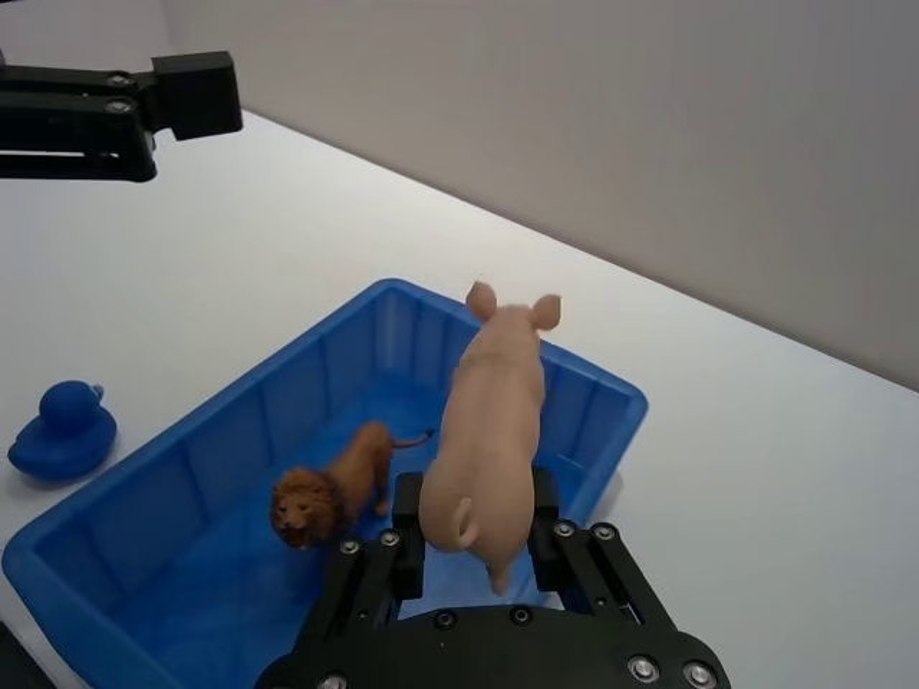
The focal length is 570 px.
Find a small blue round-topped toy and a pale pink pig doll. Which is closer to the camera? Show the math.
Small blue round-topped toy: pixel (68, 438), depth ≈ 30.7 cm
Pale pink pig doll: pixel (477, 488), depth ≈ 14.9 cm
Comparison: 14.9 < 30.7
Answer: pale pink pig doll
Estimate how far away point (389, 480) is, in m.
0.327
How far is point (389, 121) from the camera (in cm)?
61.5
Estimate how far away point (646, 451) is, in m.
0.370
